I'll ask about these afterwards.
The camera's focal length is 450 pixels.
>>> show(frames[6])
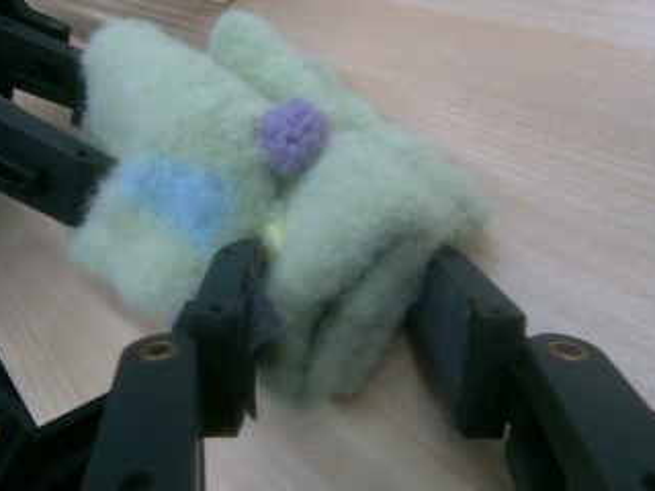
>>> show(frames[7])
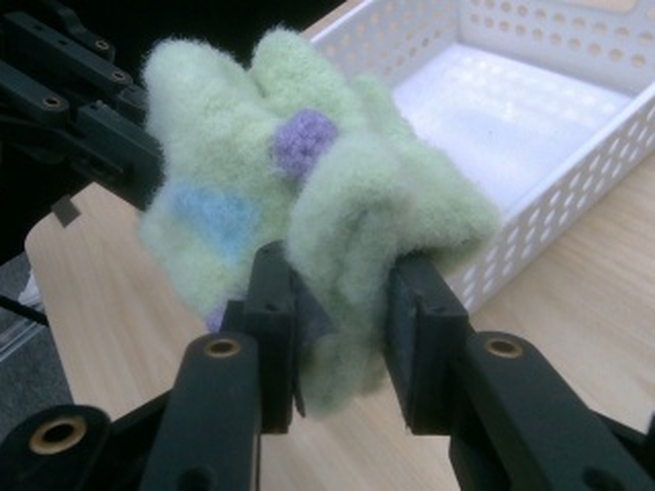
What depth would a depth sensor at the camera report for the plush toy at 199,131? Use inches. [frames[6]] 3.8 inches.
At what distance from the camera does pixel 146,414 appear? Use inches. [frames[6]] 2.0 inches.
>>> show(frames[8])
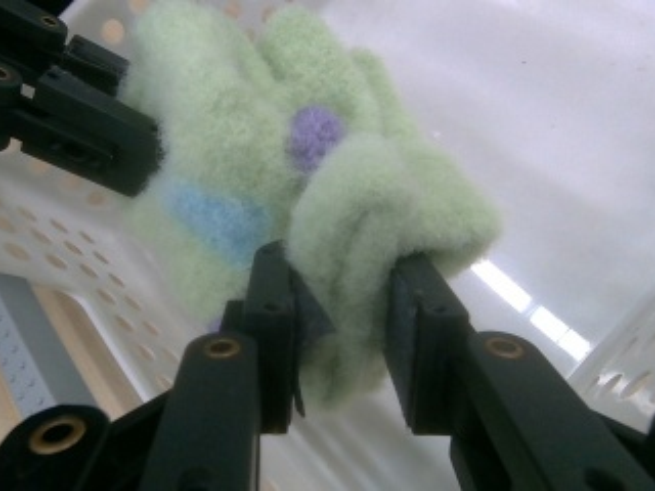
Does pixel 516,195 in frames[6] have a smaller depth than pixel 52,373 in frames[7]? Yes.
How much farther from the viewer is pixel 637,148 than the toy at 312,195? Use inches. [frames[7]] 7.1 inches.
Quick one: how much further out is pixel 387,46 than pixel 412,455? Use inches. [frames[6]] 2.3 inches.
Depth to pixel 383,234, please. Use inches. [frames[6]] 3.2 inches.
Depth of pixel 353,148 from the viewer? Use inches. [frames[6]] 3.5 inches.
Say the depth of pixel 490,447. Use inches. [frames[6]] 3.7 inches.
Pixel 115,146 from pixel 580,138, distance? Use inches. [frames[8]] 6.5 inches.
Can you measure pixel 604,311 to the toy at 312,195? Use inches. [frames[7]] 8.8 inches.
